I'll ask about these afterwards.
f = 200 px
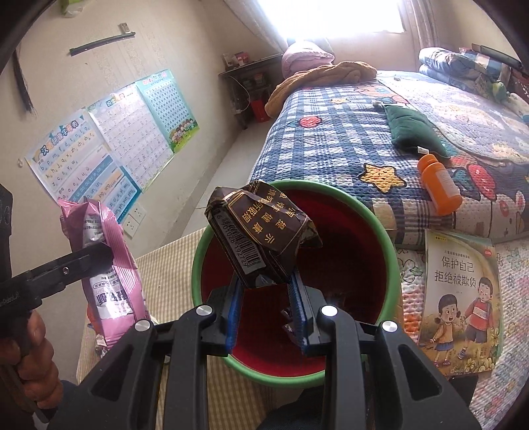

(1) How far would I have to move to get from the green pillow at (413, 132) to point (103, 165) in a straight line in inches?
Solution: Best guess: 47.5 inches.
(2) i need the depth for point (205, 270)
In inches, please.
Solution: Maybe 10.4 inches.
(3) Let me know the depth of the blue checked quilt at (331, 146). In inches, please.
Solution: It's 18.3 inches away.
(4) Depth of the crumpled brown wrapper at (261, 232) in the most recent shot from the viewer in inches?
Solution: Around 3.8 inches.
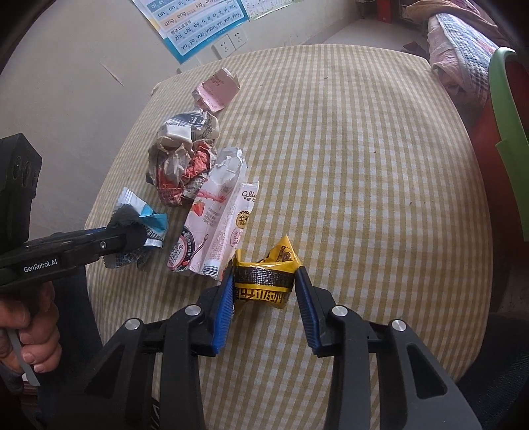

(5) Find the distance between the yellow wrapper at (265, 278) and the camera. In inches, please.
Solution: 4.3 inches.
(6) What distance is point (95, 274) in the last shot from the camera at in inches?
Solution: Roughly 8.6 inches from the viewpoint.
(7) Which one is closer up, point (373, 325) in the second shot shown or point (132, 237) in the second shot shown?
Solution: point (373, 325) in the second shot shown
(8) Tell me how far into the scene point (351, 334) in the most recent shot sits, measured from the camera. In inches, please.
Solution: Roughly 2.4 inches.
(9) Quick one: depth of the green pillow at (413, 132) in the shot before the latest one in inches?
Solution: I'd say 14.8 inches.
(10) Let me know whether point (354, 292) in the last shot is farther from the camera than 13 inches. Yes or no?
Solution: No
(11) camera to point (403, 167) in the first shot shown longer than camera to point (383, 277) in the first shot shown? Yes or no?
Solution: Yes
